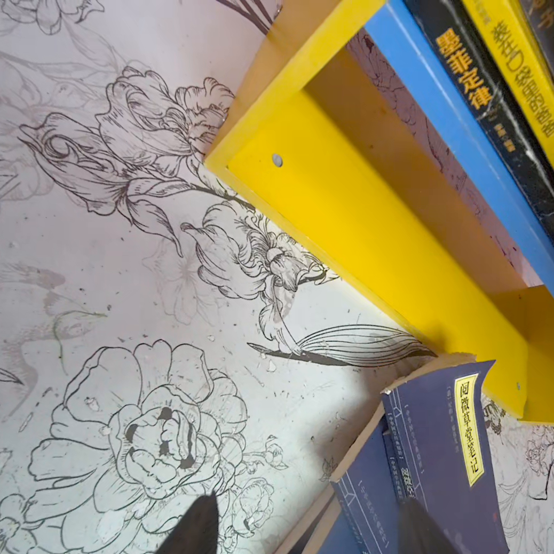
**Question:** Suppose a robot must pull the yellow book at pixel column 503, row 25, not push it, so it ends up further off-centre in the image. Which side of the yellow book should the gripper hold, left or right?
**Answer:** right

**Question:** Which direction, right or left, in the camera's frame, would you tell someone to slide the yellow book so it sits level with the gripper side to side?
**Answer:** left

